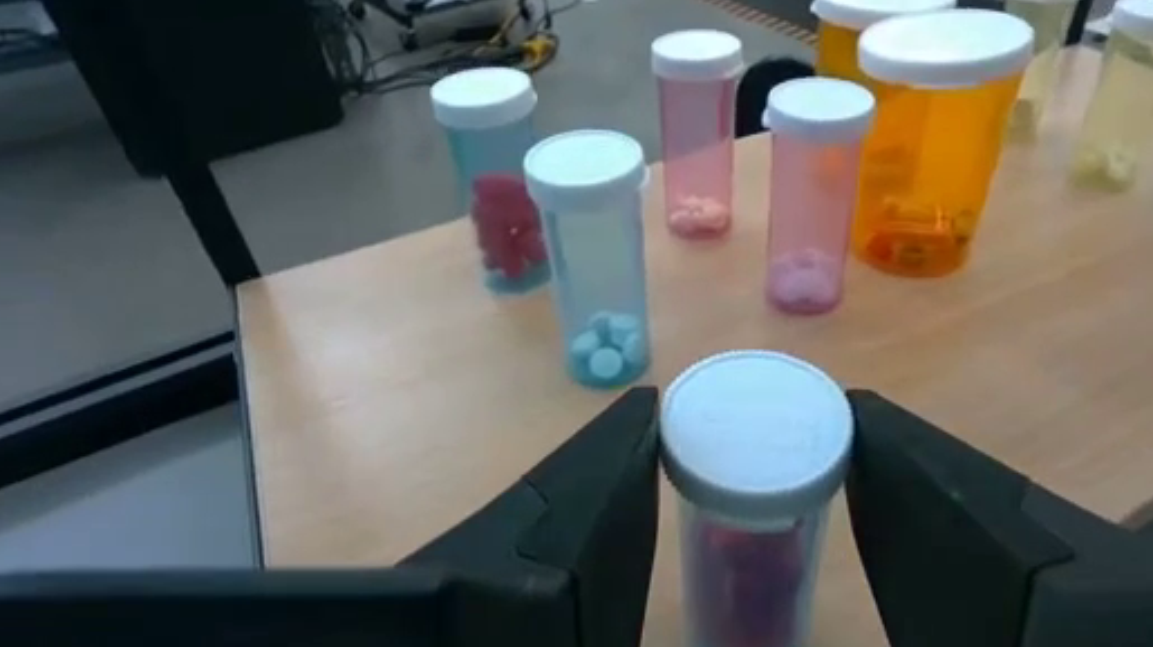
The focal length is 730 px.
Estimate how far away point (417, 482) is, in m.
0.169
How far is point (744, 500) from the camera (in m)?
0.094
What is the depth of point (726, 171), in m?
0.240
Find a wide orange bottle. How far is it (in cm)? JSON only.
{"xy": [936, 139], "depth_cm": 19.6}
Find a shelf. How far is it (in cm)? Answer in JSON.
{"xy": [413, 410], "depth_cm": 18.6}
